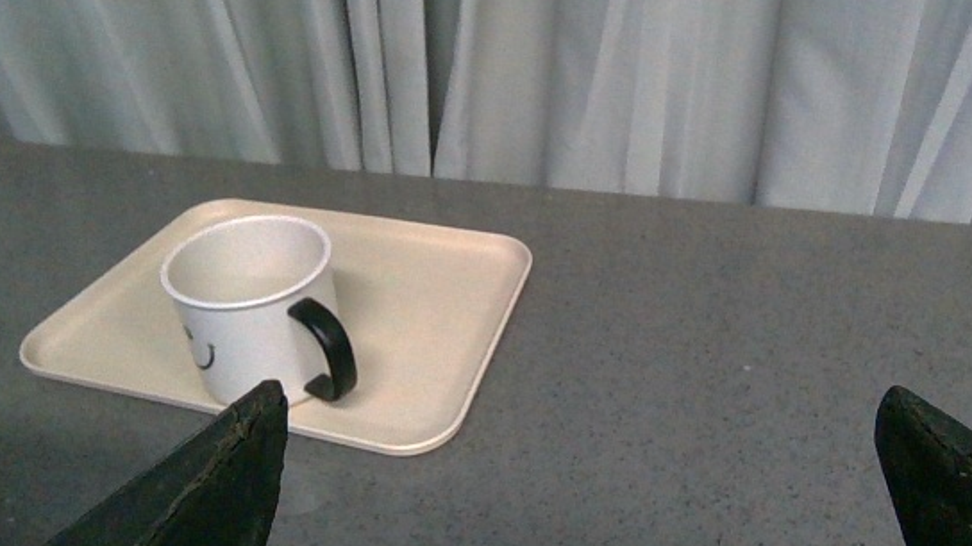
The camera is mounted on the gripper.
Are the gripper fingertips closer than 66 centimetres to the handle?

yes

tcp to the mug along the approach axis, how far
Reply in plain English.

The approach-axis offset between the TCP and the mug is 31.0 centimetres.

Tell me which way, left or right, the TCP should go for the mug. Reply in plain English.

Horizontally, the mug is offset from the gripper to the left.

